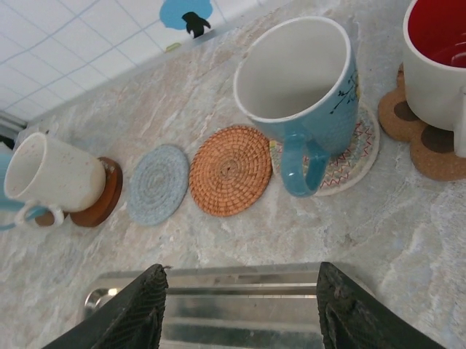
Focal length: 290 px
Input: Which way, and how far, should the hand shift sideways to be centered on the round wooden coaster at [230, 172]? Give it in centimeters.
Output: Left: 1.1 cm.
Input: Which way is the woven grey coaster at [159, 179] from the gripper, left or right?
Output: Left.
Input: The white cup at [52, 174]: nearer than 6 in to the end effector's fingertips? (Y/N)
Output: N.
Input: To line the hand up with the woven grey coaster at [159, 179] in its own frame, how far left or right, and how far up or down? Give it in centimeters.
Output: Left: 10.4 cm, down: 9.4 cm.
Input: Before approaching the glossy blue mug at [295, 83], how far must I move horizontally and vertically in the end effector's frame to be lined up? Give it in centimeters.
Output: Right: 4.5 cm, up: 3.7 cm.
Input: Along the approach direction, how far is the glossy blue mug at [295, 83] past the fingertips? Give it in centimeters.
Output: 17.8 cm.
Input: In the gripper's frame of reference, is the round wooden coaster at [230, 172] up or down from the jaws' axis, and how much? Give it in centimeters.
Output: Down: 6.3 cm.
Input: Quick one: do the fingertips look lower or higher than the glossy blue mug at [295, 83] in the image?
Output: Lower.
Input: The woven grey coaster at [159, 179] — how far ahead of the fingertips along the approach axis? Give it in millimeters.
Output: 257 mm.
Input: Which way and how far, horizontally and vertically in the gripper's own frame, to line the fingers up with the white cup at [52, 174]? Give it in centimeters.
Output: Left: 22.7 cm, down: 7.7 cm.
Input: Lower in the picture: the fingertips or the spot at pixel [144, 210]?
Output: The fingertips.
